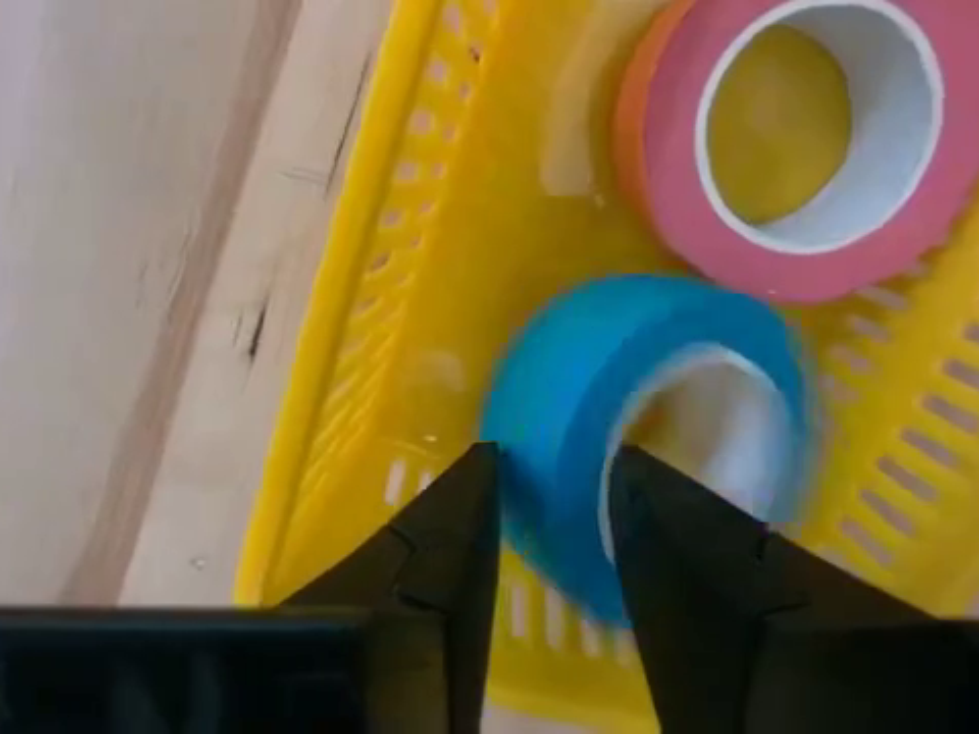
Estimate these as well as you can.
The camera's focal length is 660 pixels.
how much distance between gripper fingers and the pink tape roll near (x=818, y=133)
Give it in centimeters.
Approximately 9.0 cm
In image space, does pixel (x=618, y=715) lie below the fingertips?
Yes
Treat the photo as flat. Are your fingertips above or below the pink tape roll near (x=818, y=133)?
Below
